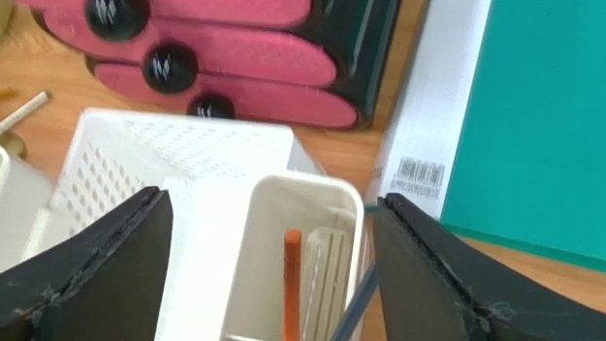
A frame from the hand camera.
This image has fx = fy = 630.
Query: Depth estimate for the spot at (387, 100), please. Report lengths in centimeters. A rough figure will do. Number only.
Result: 40
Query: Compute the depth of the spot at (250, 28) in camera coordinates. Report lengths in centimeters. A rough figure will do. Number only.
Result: 30
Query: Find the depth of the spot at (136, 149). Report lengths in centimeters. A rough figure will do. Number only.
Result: 37
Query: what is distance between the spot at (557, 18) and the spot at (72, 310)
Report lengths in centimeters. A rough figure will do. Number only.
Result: 36
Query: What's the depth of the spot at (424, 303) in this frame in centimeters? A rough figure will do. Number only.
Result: 10
